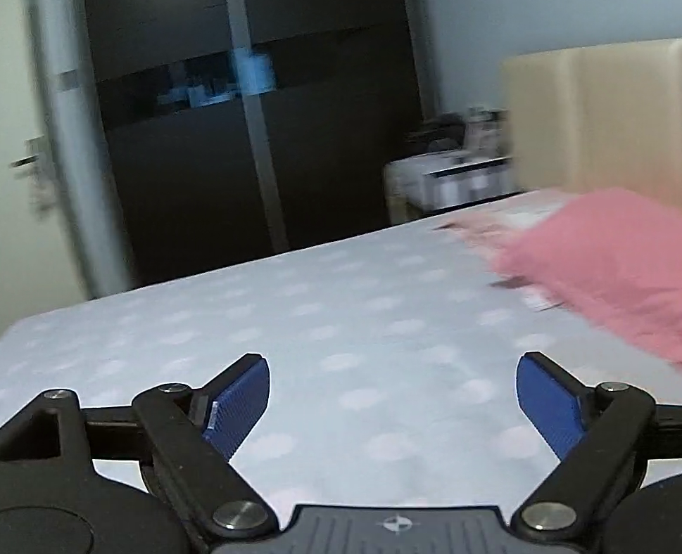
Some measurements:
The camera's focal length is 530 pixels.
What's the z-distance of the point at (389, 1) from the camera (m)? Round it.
Estimated at 2.38 metres.
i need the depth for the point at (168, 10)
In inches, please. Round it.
Maybe 87 inches.
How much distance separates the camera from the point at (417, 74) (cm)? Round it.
252 centimetres or so.
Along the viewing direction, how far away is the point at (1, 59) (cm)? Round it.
That's 194 centimetres.
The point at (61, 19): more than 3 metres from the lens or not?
No
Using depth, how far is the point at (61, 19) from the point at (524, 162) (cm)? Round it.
That's roughly 220 centimetres.
